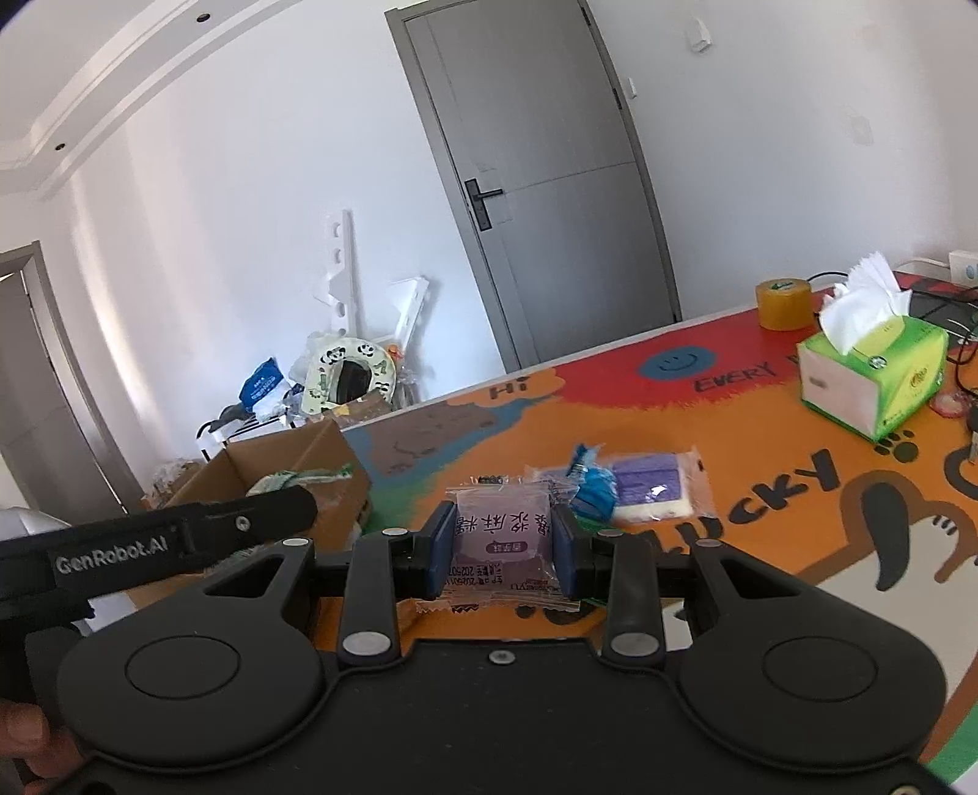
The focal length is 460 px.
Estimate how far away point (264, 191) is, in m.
1.715
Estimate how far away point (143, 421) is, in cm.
213.6
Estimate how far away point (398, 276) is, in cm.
190.6
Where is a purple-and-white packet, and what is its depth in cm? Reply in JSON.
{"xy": [654, 490], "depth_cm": 28.8}
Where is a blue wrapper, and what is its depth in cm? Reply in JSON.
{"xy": [590, 484], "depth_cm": 28.2}
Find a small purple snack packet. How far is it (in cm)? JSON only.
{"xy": [503, 539], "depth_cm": 12.6}
